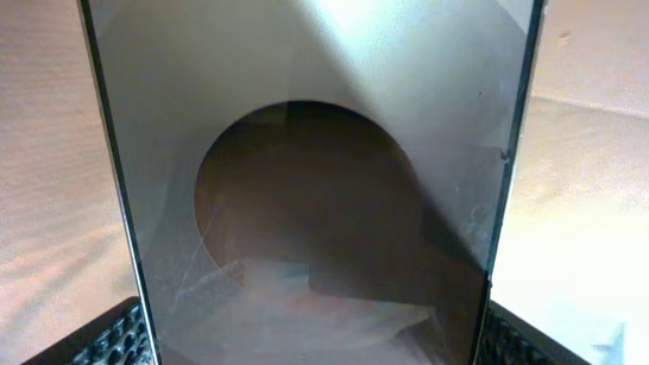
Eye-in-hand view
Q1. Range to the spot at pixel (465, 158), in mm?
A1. 73 millimetres

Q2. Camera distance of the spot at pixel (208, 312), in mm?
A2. 88 millimetres

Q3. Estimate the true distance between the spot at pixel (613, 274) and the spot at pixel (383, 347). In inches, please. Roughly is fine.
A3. 36 inches

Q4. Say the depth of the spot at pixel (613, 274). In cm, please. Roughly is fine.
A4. 79 centimetres

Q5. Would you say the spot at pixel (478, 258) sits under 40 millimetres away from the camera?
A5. No

